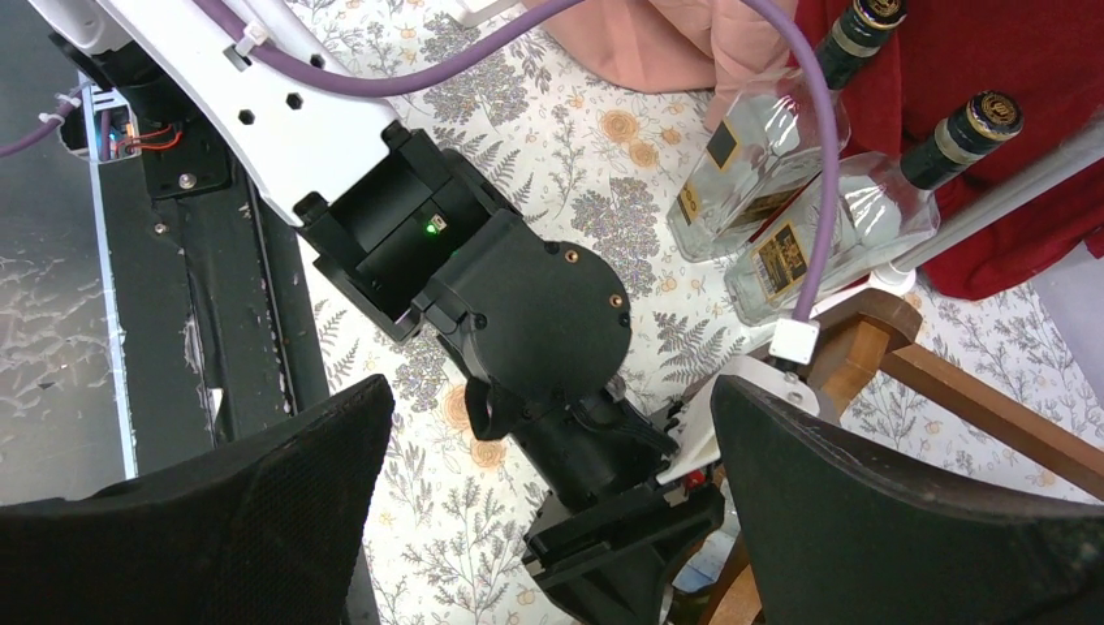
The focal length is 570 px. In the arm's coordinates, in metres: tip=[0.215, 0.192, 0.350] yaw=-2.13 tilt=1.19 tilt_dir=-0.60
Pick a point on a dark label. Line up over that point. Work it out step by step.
Dark label: at (780, 263)
Where the gripper would land: (531, 436)
Error right in the image ≈ 0.202 m
Error up in the image ≈ 0.151 m
Image right, in the arm's axes = (cos(yaw), sin(yaw)) = (cos(-2.13), sin(-2.13)) = (-0.531, -0.848)
Image up, in the arm's axes = (-sin(yaw), cos(yaw)) = (0.848, -0.531)
Move = error right × image right + error up × image up = 0.202 × (-0.531, -0.848) + 0.151 × (0.848, -0.531) = (0.021, -0.251) m
Target = tip + move = (0.215, 0.192) + (0.021, -0.251) = (0.236, -0.059) m
Length of the move = √(0.021² + (-0.251)²) = 0.252 m
Lined up to begin with (within 0.02 m)? 0.252 ≥ 0.02, so no
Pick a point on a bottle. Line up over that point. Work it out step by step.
Bottle: at (887, 218)
Where the gripper would land: (531, 436)
Error right in the image ≈ 0.226 m
Error up in the image ≈ 0.142 m
Image right, in the arm's axes = (cos(yaw), sin(yaw)) = (cos(-2.13), sin(-2.13)) = (-0.531, -0.848)
Image up, in the arm's axes = (-sin(yaw), cos(yaw)) = (0.848, -0.531)
Move = error right × image right + error up × image up = 0.226 × (-0.531, -0.848) + 0.142 × (0.848, -0.531) = (0.000, -0.267) m
Target = tip + move = (0.215, 0.192) + (0.000, -0.267) = (0.215, -0.075) m
Length of the move = √(0.000² + (-0.267)²) = 0.267 m
Lined up to begin with (within 0.02 m)? 0.267 ≥ 0.02, so no
